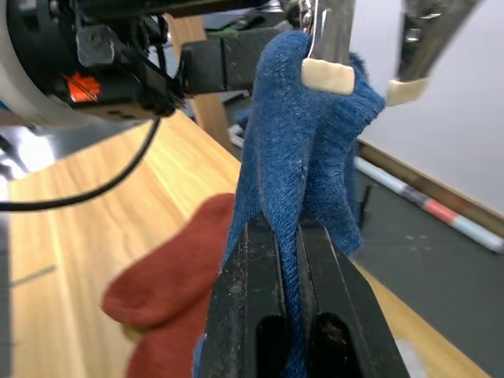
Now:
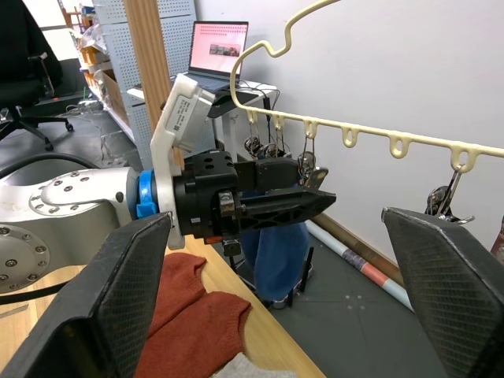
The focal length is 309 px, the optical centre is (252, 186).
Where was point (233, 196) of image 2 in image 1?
moved
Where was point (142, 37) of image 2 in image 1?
out of view
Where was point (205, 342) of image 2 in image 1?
hidden
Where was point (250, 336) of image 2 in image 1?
hidden
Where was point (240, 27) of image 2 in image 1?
out of view
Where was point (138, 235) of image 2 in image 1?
on the gripper
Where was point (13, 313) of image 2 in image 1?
[41, 275]
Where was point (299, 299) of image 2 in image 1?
hidden
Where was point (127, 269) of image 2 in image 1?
on the gripper
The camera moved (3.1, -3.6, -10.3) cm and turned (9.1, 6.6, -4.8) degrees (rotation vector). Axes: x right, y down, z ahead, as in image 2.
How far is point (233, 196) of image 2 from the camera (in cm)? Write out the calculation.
Match in image 1: it moved, so can't triangulate
Depth by eye ≈ 20.8 cm
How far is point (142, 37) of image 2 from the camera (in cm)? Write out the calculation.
Match in image 1: out of view, so can't triangulate
Depth by eye ≈ 46.4 cm
